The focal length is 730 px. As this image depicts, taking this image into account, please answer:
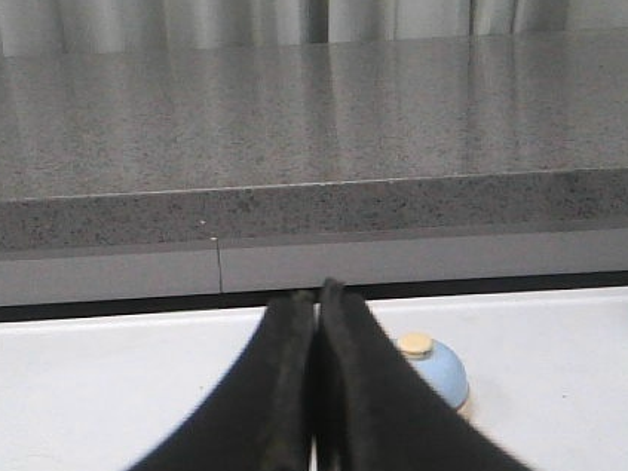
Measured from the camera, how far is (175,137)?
2.105 feet

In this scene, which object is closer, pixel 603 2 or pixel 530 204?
pixel 530 204

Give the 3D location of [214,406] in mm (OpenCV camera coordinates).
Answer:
(-12, 20, 87)

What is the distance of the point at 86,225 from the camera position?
51.7 centimetres

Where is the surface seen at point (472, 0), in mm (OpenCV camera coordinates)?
(242, -357, 1086)

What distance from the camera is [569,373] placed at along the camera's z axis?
0.456 meters

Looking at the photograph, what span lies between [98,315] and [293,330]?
479 millimetres

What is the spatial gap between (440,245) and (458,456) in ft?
1.560

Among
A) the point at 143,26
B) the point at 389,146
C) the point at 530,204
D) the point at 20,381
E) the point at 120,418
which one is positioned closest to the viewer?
the point at 120,418

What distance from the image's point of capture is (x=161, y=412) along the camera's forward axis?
1.449 ft

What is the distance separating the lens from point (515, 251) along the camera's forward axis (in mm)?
545

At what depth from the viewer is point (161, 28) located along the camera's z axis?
3.668 feet

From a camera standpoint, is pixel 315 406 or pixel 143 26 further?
pixel 143 26

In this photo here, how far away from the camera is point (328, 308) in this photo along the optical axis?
0.119 meters

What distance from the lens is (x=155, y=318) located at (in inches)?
21.31

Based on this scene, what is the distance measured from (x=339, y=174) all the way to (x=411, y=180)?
5.4cm

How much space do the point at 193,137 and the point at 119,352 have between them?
0.216 metres

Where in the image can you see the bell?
(438, 375)
